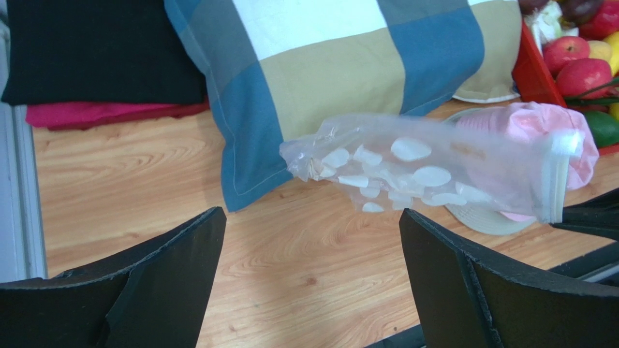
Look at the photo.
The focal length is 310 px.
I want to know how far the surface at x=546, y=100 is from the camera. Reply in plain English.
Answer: Looking through the camera, the surface at x=546, y=100 is about 60.3 centimetres away.
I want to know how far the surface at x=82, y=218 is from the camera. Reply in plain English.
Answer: Looking through the camera, the surface at x=82, y=218 is about 45.5 centimetres away.
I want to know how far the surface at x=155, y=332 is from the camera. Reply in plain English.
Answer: Looking through the camera, the surface at x=155, y=332 is about 8.6 centimetres away.
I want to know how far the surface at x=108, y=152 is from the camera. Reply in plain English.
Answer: Looking through the camera, the surface at x=108, y=152 is about 48.8 centimetres away.
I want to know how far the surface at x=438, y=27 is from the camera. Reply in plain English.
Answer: Looking through the camera, the surface at x=438, y=27 is about 47.9 centimetres away.
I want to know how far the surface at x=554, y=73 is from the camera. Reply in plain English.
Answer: Looking through the camera, the surface at x=554, y=73 is about 61.0 centimetres away.
